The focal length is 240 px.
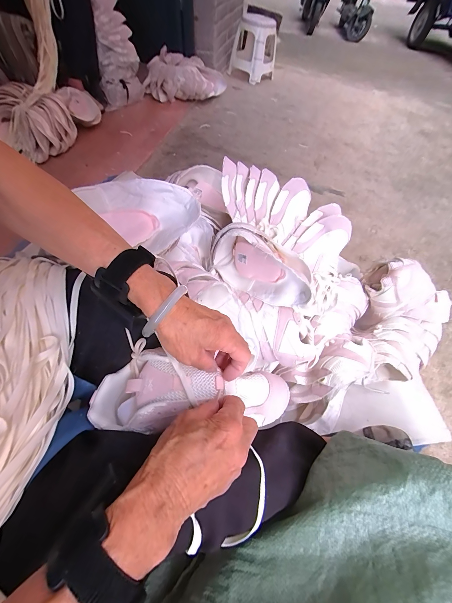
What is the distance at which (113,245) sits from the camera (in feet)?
0.76

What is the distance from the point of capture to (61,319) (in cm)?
30.0

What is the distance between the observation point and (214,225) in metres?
0.62

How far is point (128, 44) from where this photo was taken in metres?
1.32

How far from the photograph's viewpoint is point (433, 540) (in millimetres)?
293

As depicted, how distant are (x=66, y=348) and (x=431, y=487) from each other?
0.49m

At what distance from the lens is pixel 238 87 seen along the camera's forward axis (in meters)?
1.94

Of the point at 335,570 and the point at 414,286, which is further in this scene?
the point at 414,286

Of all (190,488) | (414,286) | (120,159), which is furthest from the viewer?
(120,159)

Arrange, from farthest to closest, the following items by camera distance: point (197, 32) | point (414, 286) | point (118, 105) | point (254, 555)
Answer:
point (197, 32)
point (118, 105)
point (414, 286)
point (254, 555)

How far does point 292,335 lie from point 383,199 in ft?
3.91

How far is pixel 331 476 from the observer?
0.36 meters

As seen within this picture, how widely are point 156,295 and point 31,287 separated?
0.19 meters

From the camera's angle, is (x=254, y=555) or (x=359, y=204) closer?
(x=254, y=555)

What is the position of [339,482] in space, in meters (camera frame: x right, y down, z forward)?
(0.162, 0.259, 0.348)

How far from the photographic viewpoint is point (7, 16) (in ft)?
3.85

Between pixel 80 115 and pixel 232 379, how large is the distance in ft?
5.37

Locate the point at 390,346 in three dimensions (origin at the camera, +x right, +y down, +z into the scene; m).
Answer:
(0.416, 0.113, 0.613)

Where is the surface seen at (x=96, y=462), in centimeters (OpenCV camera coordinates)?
(-12.1, 15.0, 22.6)

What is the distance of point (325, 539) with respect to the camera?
31.0cm

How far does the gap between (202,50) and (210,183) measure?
1876 mm

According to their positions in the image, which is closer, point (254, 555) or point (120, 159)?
point (254, 555)

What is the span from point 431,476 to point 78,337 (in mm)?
489
